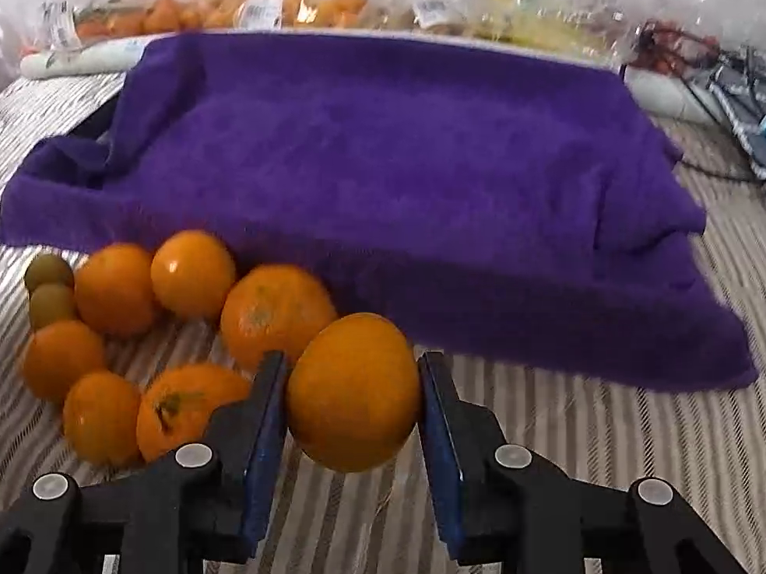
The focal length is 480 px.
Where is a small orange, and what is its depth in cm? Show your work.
Location: (276, 309)
Edges: (234, 357), (310, 274)
Span in the image = sqrt((310 - 234)^2 + (357 - 274)^2) = 113 px
Actual span: about 4.0 cm
Depth = focal length * actual span / span in the image = 480 * 4.0 / 113 = 17.0 cm
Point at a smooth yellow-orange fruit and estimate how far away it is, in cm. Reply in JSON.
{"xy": [354, 397], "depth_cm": 9.6}
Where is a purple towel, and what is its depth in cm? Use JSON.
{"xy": [497, 204], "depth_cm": 23.2}
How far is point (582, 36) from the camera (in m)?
0.29
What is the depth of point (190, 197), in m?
0.25
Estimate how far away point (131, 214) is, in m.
0.19
